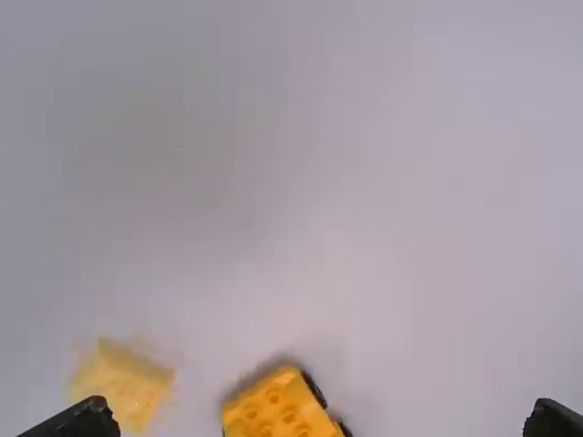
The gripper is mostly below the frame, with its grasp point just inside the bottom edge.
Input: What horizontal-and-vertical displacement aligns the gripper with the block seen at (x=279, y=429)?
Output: left 22 millimetres, then down 123 millimetres
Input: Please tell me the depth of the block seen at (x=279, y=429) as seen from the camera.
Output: 249 millimetres
